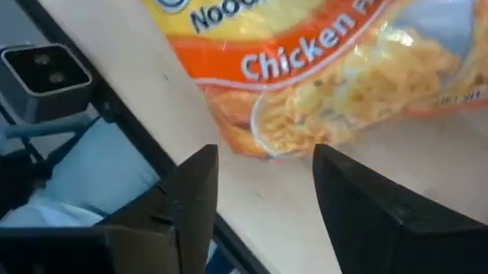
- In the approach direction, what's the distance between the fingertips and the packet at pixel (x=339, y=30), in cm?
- Approximately 2.0 cm.
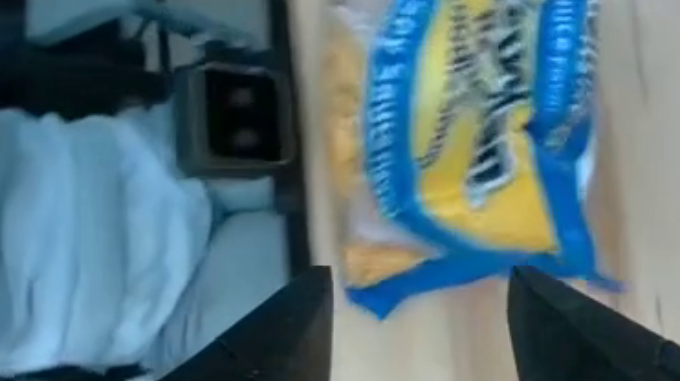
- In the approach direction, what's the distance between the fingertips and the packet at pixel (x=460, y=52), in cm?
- Approximately 7.7 cm.
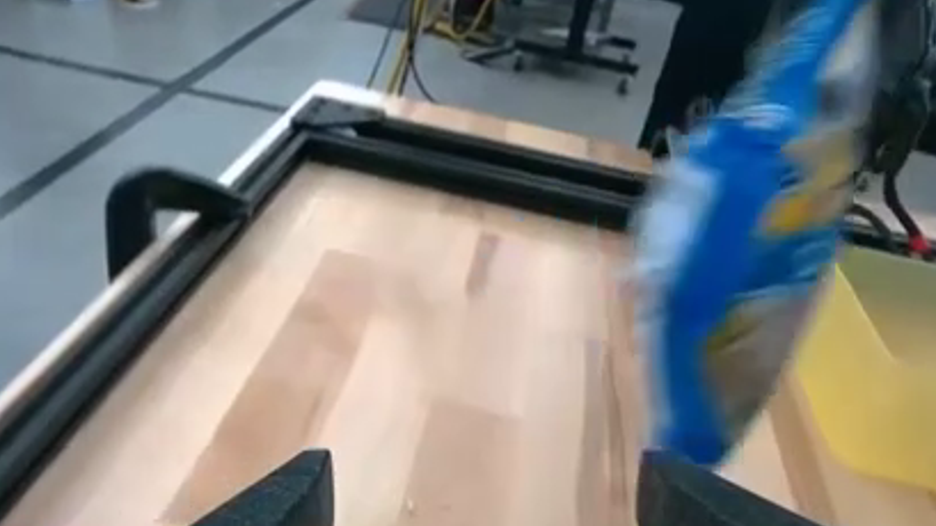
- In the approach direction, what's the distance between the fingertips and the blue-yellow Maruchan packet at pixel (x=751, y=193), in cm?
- Approximately 8.8 cm.
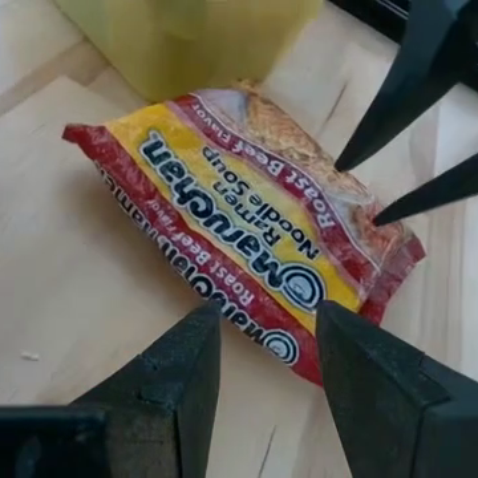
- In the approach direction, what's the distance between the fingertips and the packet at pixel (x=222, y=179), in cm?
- Approximately 8.7 cm.
